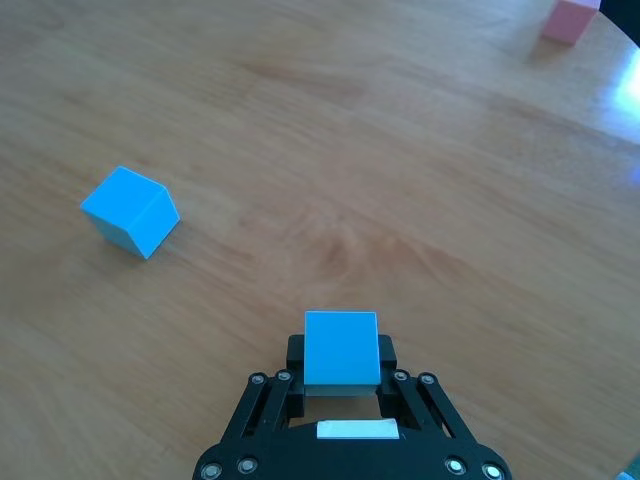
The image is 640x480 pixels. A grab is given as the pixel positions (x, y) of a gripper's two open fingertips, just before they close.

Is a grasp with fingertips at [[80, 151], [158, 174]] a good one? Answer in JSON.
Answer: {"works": false, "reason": "misses"}

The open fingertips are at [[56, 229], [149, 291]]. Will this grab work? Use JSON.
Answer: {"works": false, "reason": "slips"}

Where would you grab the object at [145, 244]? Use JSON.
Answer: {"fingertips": [[91, 189], [206, 236]]}

